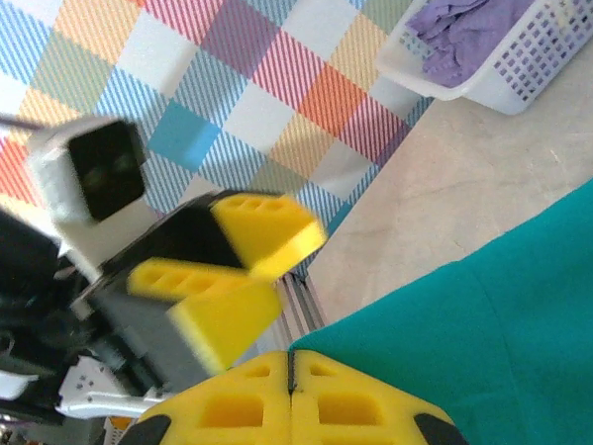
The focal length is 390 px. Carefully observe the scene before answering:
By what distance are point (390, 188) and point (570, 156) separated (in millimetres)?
253

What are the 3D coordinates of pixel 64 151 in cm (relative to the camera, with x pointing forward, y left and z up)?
(16.0, 9.8, 3.0)

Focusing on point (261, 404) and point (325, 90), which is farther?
point (325, 90)

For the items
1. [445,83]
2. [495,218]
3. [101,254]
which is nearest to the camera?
[101,254]

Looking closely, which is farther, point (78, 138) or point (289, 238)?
point (289, 238)

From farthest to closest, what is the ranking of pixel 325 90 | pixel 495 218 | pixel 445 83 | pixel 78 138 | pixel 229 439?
1. pixel 325 90
2. pixel 445 83
3. pixel 495 218
4. pixel 78 138
5. pixel 229 439

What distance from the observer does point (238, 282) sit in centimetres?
14.5

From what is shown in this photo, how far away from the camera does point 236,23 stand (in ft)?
1.83

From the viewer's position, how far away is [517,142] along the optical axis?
440 millimetres

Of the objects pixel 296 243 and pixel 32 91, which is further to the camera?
pixel 32 91

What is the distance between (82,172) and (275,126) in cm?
48.9

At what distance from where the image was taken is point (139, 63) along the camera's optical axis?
0.55 metres

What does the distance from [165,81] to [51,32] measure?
0.15 m

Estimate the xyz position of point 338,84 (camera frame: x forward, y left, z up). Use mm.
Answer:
(629, -67, 222)

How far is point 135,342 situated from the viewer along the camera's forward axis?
15.3cm

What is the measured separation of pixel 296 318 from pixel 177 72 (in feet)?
1.42

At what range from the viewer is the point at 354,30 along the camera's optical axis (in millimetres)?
599

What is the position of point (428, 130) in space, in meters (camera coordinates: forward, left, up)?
(0.589, -0.197, 0.139)

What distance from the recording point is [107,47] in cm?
53.2

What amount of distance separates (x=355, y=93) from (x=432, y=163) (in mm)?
185

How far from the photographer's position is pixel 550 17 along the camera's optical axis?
1.226 feet

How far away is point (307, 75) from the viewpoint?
2.007 ft

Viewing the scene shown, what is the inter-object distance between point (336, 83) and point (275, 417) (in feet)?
2.05
